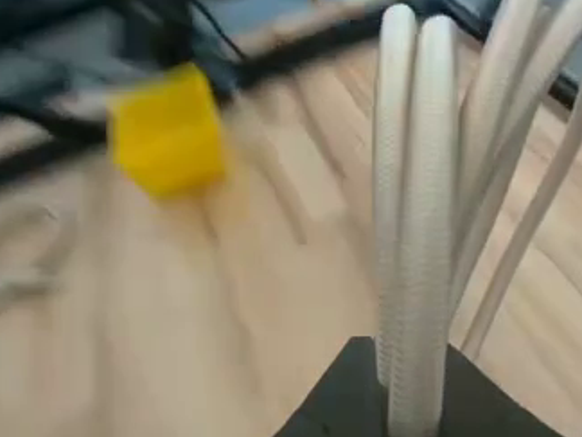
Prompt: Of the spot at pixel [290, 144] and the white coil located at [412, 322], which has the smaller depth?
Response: The white coil located at [412, 322].

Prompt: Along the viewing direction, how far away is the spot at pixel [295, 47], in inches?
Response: 33.4 in.

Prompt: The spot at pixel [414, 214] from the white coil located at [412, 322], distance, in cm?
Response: 1.5 cm.

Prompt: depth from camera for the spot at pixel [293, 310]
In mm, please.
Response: 505 mm.

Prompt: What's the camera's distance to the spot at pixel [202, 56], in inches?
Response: 31.7 in.

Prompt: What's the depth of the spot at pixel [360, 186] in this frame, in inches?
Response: 23.8 in.

